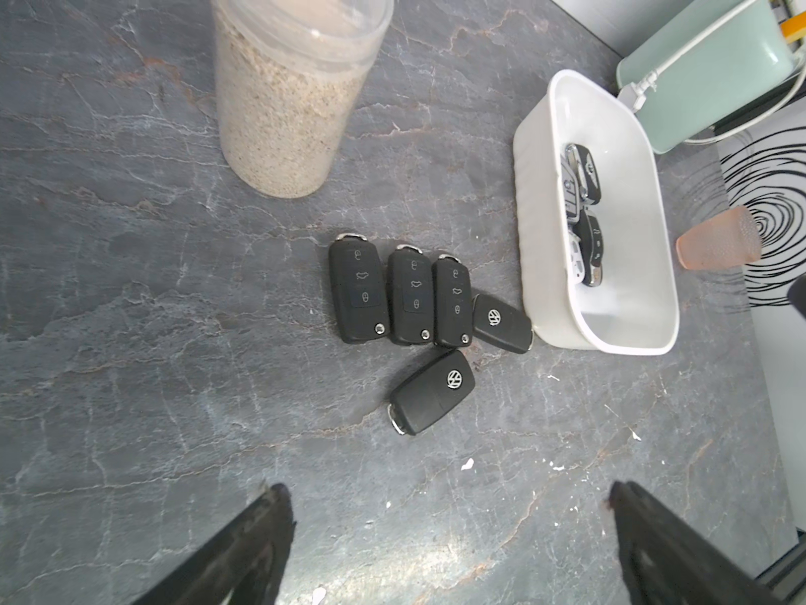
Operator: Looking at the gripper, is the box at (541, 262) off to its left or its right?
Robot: right
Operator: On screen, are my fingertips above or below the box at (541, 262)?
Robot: below
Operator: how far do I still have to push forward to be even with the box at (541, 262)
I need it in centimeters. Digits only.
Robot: 21.9
